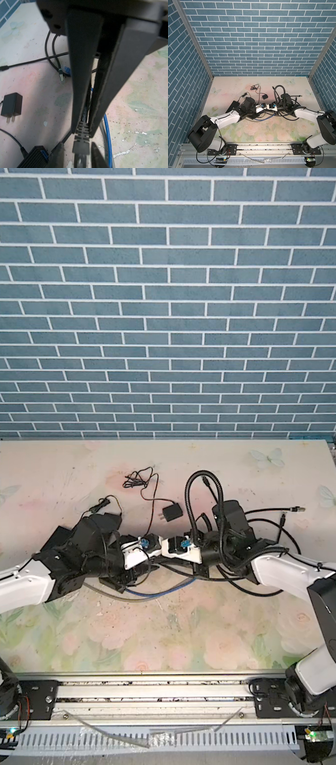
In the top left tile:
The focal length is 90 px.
The gap from the gripper tips to the plug at (x=81, y=146) is around 2.7 centimeters.
